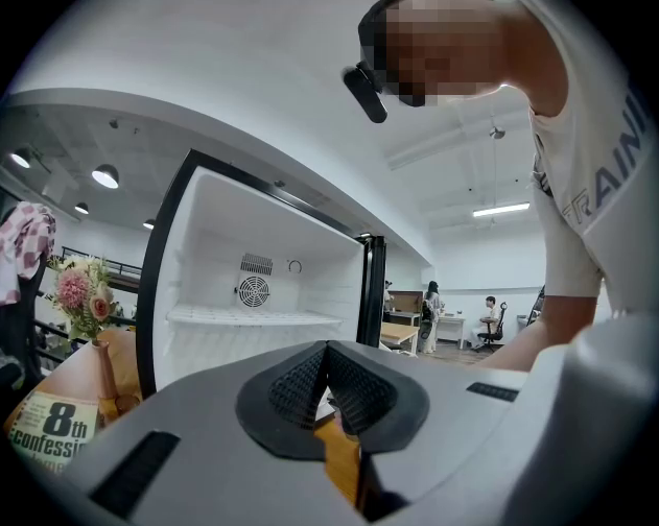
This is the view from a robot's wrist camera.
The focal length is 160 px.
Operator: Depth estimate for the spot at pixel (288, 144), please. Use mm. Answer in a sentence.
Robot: The spot at pixel (288, 144) lies at roughly 1198mm from the camera.
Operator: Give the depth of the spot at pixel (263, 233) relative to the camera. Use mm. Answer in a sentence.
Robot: The estimated depth of the spot at pixel (263, 233) from the camera is 337mm.
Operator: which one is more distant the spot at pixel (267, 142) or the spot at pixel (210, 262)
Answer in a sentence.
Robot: Measured from the camera, the farther of the spot at pixel (267, 142) and the spot at pixel (210, 262) is the spot at pixel (267, 142).
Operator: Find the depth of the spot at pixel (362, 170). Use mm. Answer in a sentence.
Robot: In this image, the depth of the spot at pixel (362, 170) is roughly 1976mm.
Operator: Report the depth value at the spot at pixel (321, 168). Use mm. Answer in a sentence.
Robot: The camera is separated from the spot at pixel (321, 168) by 1449mm.
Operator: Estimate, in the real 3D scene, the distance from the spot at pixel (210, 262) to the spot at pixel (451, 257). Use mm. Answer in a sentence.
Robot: In the real scene, the spot at pixel (210, 262) and the spot at pixel (451, 257) are separated by 5035mm, point to point.
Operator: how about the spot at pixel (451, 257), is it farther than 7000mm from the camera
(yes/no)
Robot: no
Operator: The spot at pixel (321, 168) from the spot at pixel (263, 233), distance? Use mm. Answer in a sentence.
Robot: The actual distance between the spot at pixel (321, 168) and the spot at pixel (263, 233) is close to 1422mm.
